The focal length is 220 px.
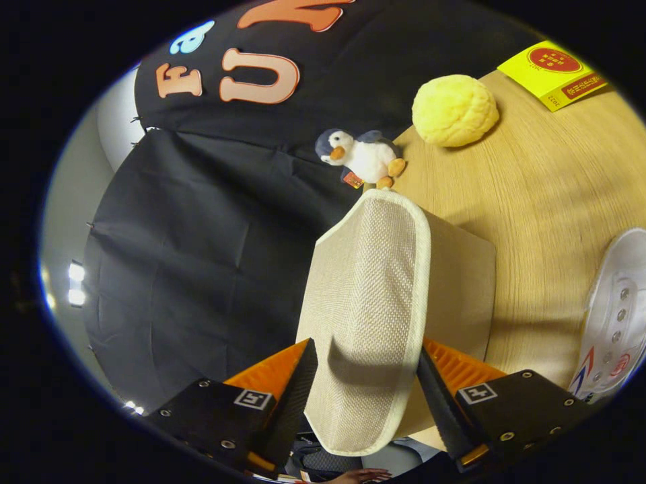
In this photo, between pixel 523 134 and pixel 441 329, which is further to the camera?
pixel 523 134

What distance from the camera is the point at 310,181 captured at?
3.030 feet

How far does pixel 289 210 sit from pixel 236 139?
1.472ft

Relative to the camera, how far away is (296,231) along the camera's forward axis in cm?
92.7

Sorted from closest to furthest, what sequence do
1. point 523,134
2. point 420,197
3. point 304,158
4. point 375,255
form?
1. point 375,255
2. point 523,134
3. point 420,197
4. point 304,158

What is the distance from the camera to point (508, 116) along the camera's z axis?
19.7 cm

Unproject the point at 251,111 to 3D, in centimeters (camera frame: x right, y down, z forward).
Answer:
(-29.9, -56.6, 66.9)

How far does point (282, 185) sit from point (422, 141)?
632mm

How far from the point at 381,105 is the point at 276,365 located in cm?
74.2

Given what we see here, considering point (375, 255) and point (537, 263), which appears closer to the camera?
point (375, 255)

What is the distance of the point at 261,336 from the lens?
791 millimetres

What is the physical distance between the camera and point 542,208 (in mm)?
157

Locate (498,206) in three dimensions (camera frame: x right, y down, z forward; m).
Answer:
(0.229, -0.059, 0.223)

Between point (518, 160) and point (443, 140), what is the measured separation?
0.13m

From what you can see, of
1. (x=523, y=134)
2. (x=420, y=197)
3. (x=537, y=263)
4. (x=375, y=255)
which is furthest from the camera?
(x=420, y=197)

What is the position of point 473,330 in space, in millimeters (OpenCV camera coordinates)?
(146, 102, 165)

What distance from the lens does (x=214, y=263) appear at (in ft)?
2.64

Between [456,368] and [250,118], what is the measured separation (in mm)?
967

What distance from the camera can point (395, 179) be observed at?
0.49 m

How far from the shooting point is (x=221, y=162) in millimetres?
851

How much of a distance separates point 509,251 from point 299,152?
86.5 centimetres

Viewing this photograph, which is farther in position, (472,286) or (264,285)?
(264,285)

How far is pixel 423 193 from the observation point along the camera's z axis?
15.19 inches
